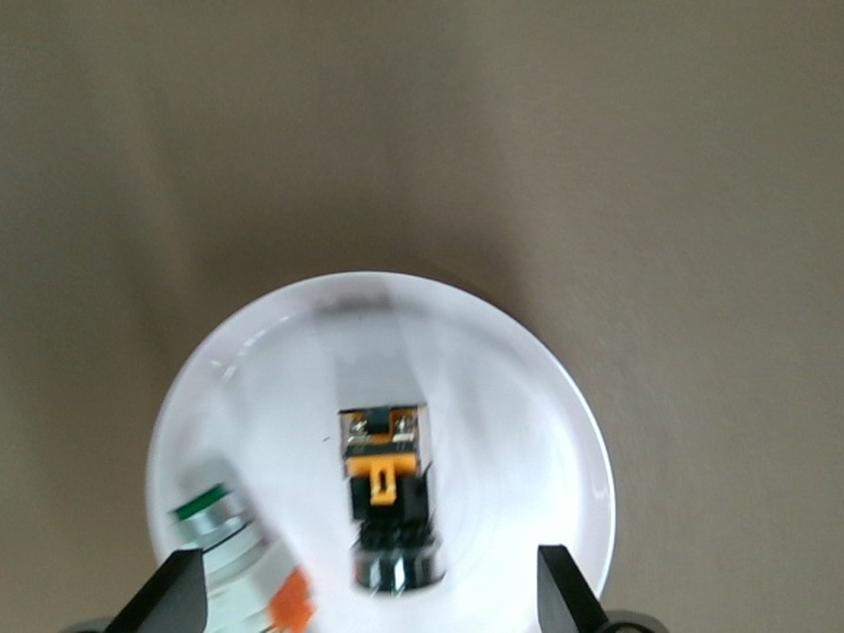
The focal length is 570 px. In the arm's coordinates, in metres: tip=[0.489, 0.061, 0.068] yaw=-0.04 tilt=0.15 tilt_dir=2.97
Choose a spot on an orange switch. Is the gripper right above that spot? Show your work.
Orange switch: pixel (386, 486)
Spot straight below the gripper: (392, 509)
Gap right in the picture ≈ -0.001 m
Gap up in the picture ≈ 0.009 m
Picture right, in the arm's axes = (cos(yaw), sin(yaw)) = (cos(-0.04), sin(-0.04)) = (0.999, -0.040)
Picture up, in the arm's axes = (-sin(yaw), cos(yaw)) = (0.040, 0.999)
Move = gap right × picture right + gap up × picture up = -0.001 × (0.999, -0.040) + 0.009 × (0.040, 0.999) = (-0.001, 0.009) m
Target = tip + move = (0.489, 0.061) + (-0.001, 0.009) = (0.488, 0.070) m
Distance to move = √((-0.001)² + 0.009²) = 0.009 m
Lined up (within 0.02 m)? 0.009 < 0.02, so yes
